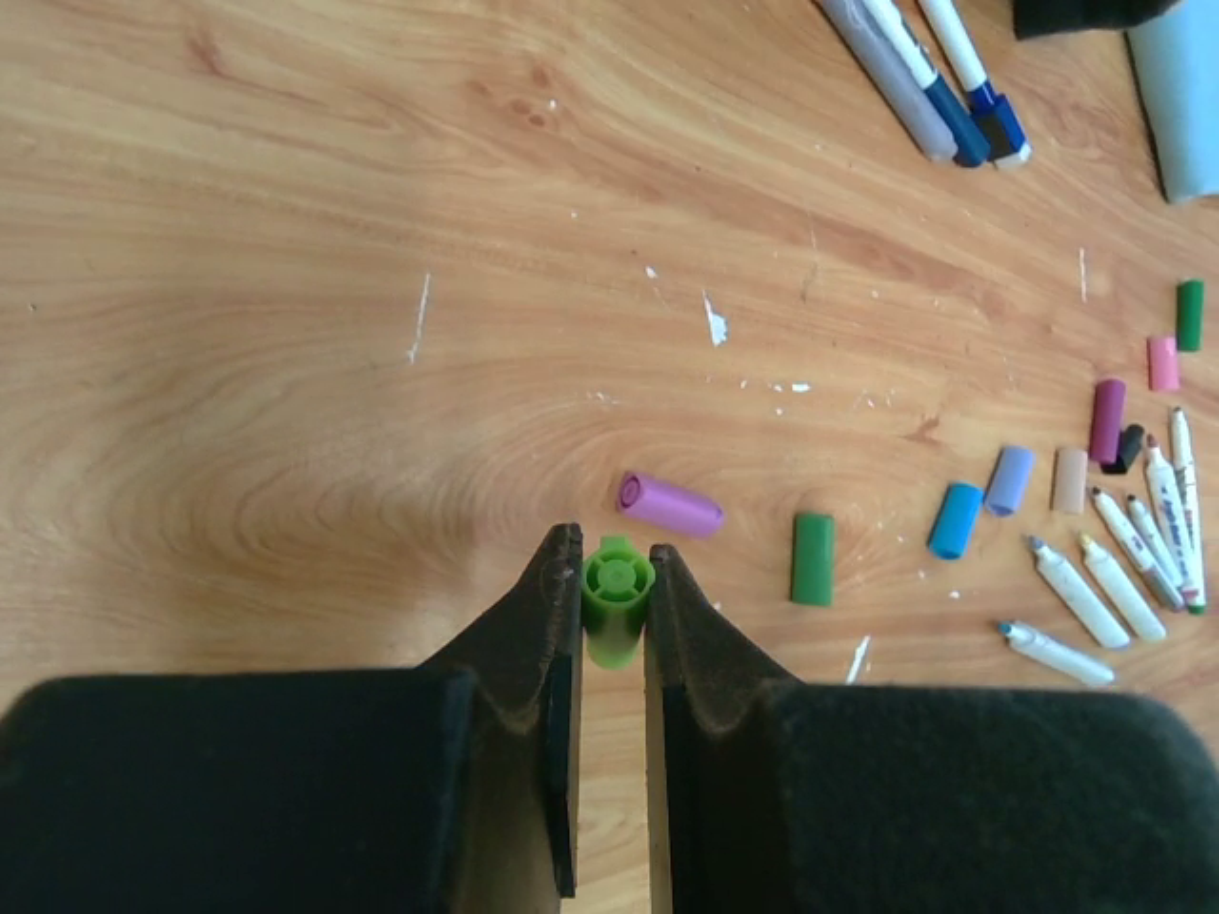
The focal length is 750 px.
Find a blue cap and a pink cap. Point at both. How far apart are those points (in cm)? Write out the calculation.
Blue cap: pixel (962, 499), depth ≈ 29.6 cm
Pink cap: pixel (1162, 347), depth ≈ 41.5 cm
Difference in the image plane ≈ 18.7 cm
Depth difference = 41.5 − 29.6 = 11.9 cm
Straight-line distance = √(difference in the image plane² + depth difference²) = √(18.7² + 11.9²) = 22.2 cm
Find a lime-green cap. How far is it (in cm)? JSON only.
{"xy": [619, 576], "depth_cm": 12.7}
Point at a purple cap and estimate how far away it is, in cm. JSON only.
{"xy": [650, 499], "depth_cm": 20.3}
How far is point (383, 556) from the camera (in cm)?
17.2
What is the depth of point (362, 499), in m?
0.169
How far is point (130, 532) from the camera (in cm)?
14.3
